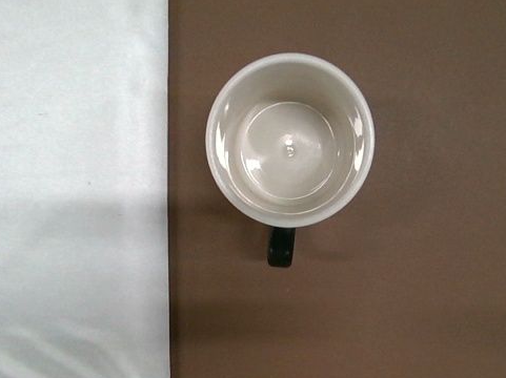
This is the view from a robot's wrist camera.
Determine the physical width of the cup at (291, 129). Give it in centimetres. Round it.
approx. 9 centimetres

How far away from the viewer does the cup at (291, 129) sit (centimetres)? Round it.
approx. 31 centimetres

